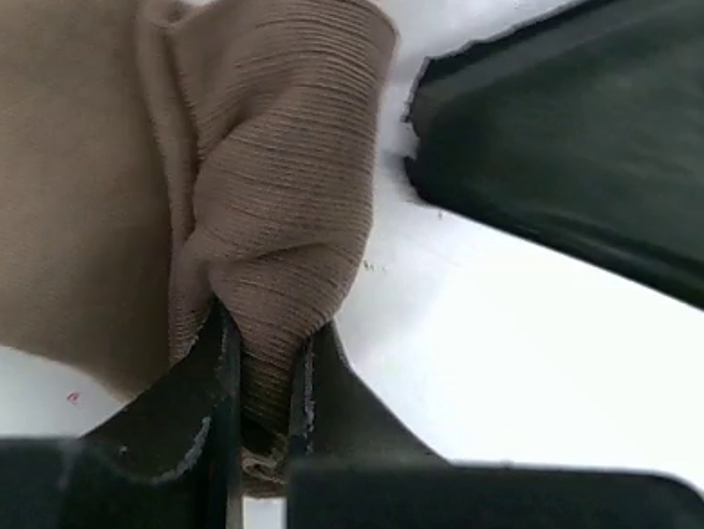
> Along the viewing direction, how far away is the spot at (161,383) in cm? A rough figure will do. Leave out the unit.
10
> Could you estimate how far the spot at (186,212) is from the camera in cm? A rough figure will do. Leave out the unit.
14
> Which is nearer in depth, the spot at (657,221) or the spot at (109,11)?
spot at (657,221)
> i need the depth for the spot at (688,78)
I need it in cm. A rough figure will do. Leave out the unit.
8
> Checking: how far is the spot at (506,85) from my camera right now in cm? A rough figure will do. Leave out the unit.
8
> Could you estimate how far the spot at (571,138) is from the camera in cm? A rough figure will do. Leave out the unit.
8
